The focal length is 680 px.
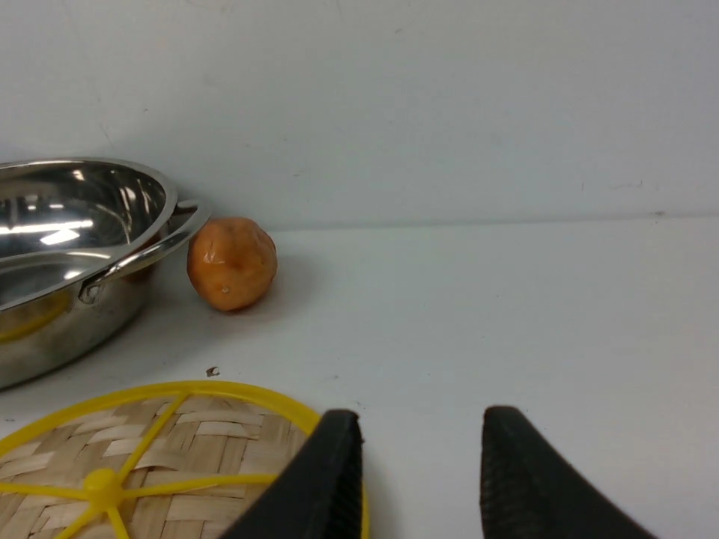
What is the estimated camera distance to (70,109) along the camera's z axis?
559 mm

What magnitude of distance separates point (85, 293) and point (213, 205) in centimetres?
20.5

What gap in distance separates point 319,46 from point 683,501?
38.2cm

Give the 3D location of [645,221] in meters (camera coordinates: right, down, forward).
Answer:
(0.228, -0.038, 0.534)

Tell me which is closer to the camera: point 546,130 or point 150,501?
point 150,501

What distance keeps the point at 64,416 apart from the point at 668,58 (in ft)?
1.486

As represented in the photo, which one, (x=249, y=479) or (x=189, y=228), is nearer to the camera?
(x=249, y=479)

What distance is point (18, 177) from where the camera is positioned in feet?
1.860

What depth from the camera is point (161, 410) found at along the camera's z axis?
36.3 centimetres

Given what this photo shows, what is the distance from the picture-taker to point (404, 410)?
1.207 ft

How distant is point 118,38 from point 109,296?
217 millimetres

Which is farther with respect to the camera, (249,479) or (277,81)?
(277,81)

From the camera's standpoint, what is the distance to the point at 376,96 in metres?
0.521

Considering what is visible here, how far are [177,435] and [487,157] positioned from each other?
0.325 meters

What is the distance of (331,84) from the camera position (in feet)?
1.707

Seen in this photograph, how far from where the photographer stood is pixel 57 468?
0.321 meters

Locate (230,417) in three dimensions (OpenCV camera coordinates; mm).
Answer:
(-66, 76, 349)

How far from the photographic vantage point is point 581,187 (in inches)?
21.26

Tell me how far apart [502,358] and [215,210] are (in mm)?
306

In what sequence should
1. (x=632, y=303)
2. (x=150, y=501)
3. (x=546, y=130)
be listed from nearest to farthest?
(x=150, y=501) → (x=632, y=303) → (x=546, y=130)

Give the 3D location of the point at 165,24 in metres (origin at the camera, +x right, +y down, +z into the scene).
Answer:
(-0.143, -0.181, 0.511)

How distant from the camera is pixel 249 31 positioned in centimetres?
50.7

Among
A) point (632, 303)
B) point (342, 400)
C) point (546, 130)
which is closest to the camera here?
point (342, 400)
